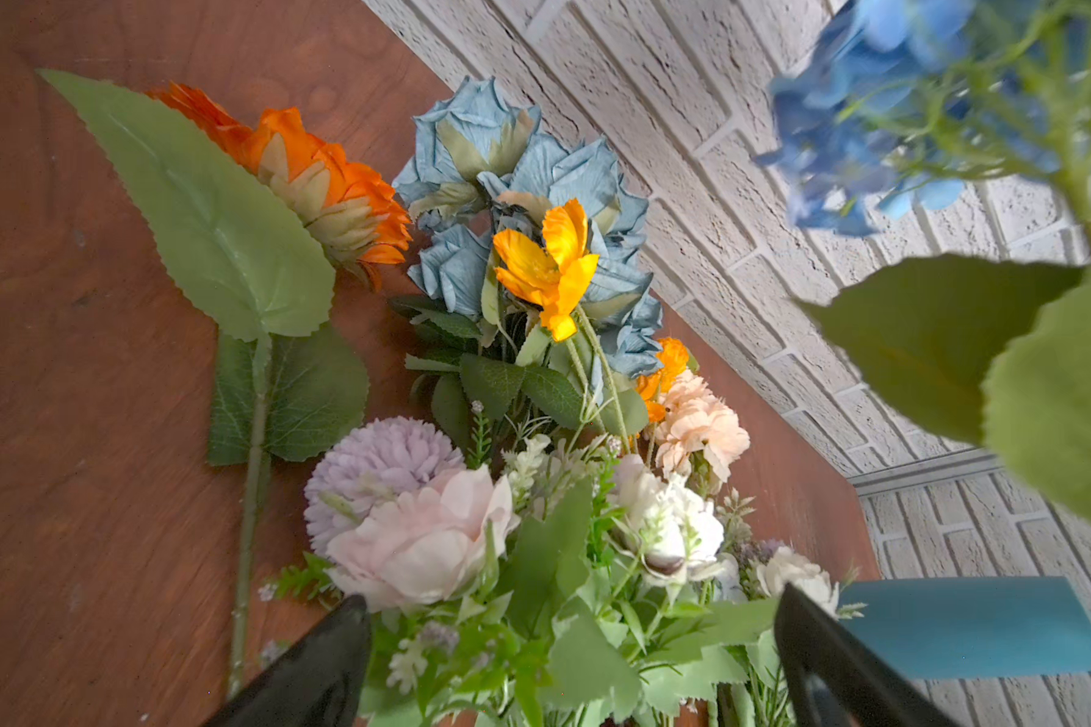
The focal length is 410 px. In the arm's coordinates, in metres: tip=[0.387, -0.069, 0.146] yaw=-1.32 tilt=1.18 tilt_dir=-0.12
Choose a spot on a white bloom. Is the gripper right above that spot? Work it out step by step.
White bloom: pixel (787, 570)
Where the gripper would land: (482, 625)
Gap right in the image ≈ 0.239 m
Gap up in the image ≈ 0.039 m
Image right, in the arm's axes = (cos(yaw), sin(yaw)) = (cos(-1.32), sin(-1.32)) = (0.248, -0.969)
Image up, in the arm's axes = (-sin(yaw), cos(yaw)) = (0.969, 0.248)
Move = gap right * image right + gap up * image up = 0.239 * (0.248, -0.969) + 0.039 * (0.969, 0.248) = (0.097, -0.222) m
New position = tip + move = (0.387, -0.069) + (0.097, -0.222) = (0.484, -0.291) m
Distance to move = sqrt(0.097^2 + (-0.222)^2) = 0.242 m
Lined up (within 0.02 m)? 0.242 >= 0.02, so no
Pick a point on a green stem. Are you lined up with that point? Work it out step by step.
Green stem: pixel (258, 458)
Where the gripper would land: (482, 625)
Gap right in the image ≈ -0.061 m
Gap up in the image ≈ 0.057 m
Image right, in the arm's axes = (cos(yaw), sin(yaw)) = (cos(-1.32), sin(-1.32)) = (0.248, -0.969)
Image up, in the arm's axes = (-sin(yaw), cos(yaw)) = (0.969, 0.248)
Move = gap right * image right + gap up * image up = -0.061 * (0.248, -0.969) + 0.057 * (0.969, 0.248) = (0.040, 0.073) m
New position = tip + move = (0.387, -0.069) + (0.040, 0.073) = (0.427, 0.004) m
Distance to move = sqrt(0.040^2 + 0.073^2) = 0.083 m
Lined up (within 0.02 m)? 0.083 >= 0.02, so no
